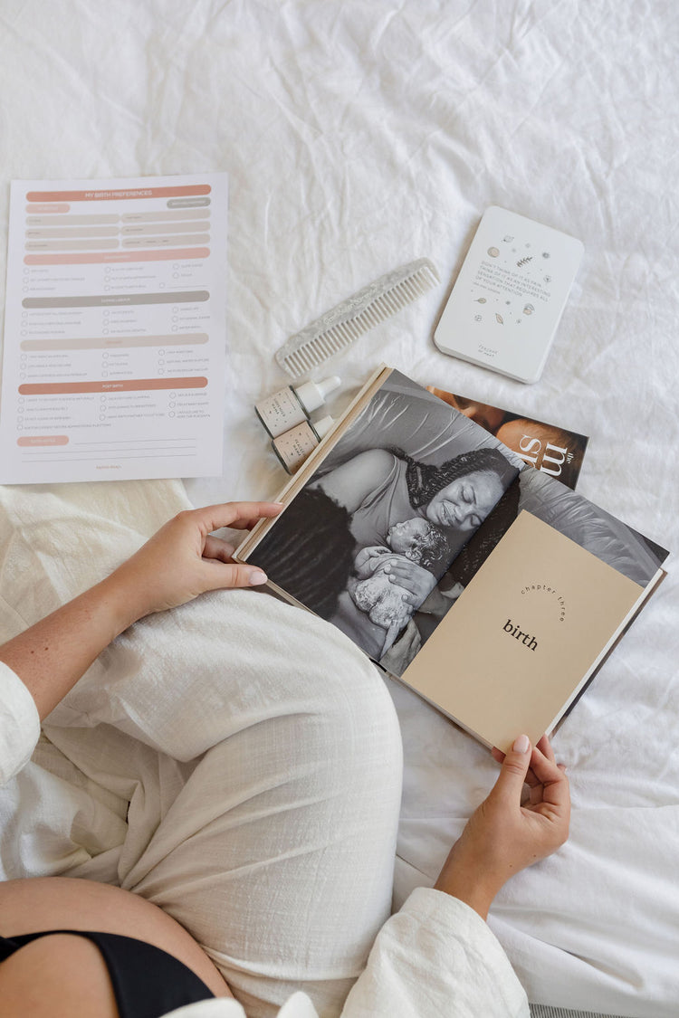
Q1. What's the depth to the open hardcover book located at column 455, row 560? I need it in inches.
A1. 38.5 inches.

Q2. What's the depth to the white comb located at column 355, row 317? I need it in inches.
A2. 41.6 inches.

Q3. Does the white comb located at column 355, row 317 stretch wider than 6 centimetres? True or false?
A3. False.

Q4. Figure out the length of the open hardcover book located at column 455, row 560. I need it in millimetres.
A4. 320 millimetres.

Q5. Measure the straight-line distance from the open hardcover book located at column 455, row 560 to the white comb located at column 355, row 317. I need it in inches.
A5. 10.4 inches.

